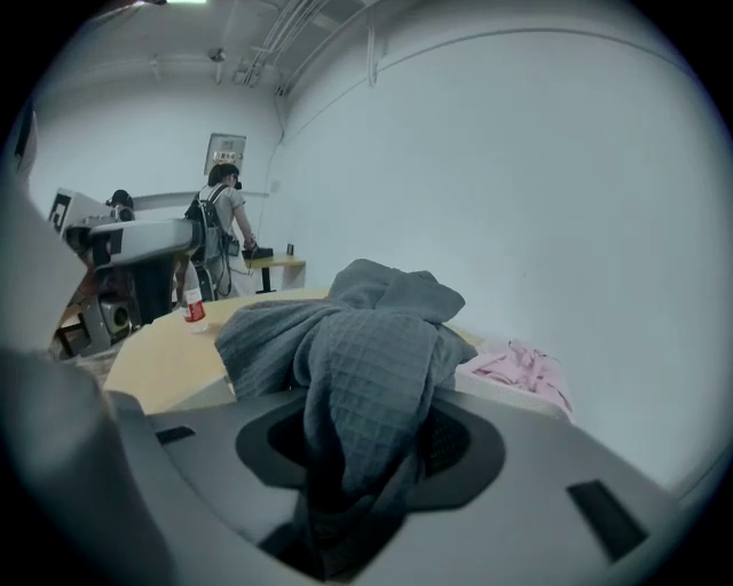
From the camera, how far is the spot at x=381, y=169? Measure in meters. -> The range from the camera to the spot at x=381, y=169 is 0.786 m.
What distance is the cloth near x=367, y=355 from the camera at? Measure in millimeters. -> The cloth near x=367, y=355 appears at a camera distance of 67 mm.
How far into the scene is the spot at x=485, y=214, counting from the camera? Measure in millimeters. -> Along the camera's viewing axis, the spot at x=485, y=214 is 507 mm out.
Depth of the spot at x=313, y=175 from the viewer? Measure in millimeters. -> The spot at x=313, y=175 sits 1278 mm from the camera.
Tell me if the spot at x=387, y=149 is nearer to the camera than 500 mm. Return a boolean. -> False
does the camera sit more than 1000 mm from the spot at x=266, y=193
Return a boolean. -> True
